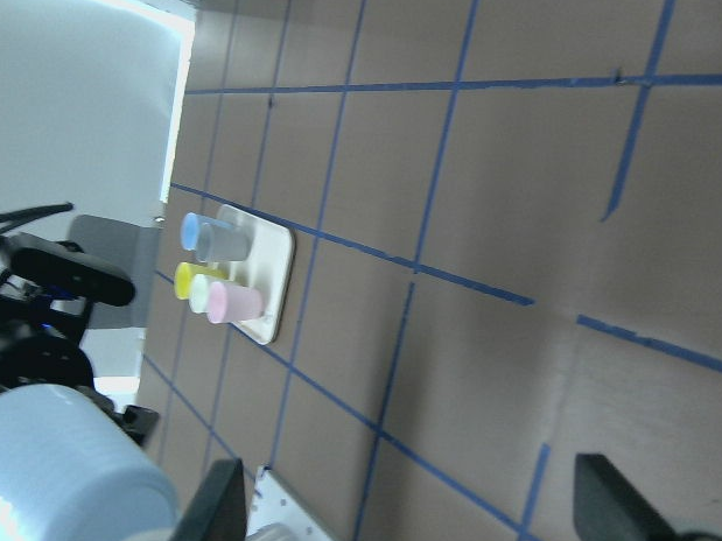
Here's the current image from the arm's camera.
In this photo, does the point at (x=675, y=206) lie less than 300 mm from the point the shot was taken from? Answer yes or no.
No.

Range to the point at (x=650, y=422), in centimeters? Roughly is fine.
49 cm.

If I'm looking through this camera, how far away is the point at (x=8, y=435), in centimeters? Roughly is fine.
28 cm.

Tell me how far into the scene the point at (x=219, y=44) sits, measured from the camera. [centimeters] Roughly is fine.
128 cm.

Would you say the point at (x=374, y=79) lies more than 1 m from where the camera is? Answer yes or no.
No.

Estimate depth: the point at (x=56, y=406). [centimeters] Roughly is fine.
29 cm.

